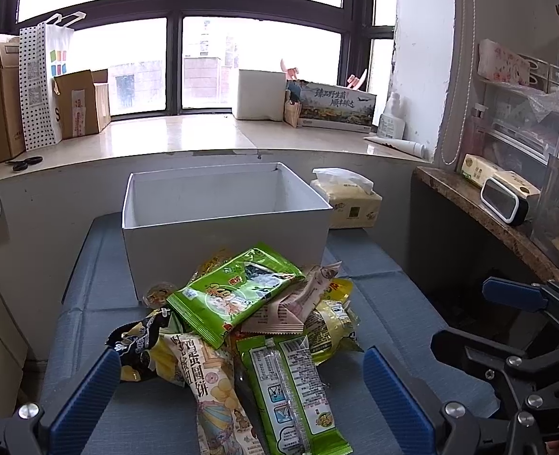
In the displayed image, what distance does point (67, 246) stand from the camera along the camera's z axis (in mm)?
574

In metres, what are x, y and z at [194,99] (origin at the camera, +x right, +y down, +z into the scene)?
(-0.318, -0.513, 1.052)

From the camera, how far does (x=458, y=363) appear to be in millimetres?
118

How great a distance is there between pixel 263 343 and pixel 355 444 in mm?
151

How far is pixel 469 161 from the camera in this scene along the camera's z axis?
0.743 meters

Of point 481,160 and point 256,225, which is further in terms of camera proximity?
point 481,160

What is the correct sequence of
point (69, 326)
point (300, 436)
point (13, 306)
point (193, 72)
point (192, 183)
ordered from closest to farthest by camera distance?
point (300, 436) < point (69, 326) < point (192, 183) < point (13, 306) < point (193, 72)

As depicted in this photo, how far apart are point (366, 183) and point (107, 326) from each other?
53.7 cm

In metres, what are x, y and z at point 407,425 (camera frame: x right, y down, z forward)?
(0.042, 0.059, 0.070)

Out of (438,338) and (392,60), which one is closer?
(438,338)

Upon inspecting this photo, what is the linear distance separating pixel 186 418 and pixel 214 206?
40.1cm

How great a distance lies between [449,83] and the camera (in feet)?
2.254

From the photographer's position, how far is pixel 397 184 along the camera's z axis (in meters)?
0.802

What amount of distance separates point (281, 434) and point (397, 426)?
0.646 ft

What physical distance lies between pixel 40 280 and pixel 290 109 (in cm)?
91.1

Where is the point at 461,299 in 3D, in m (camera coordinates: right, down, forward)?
(0.921, 0.324, 1.236)

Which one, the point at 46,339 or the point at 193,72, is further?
the point at 193,72

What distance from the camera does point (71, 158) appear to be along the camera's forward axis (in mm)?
537

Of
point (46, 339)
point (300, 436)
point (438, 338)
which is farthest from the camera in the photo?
point (46, 339)

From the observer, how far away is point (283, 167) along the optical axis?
56.4 centimetres

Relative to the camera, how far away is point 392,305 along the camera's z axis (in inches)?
17.00

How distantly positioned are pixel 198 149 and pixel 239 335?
0.434m

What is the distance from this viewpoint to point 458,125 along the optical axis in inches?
29.08
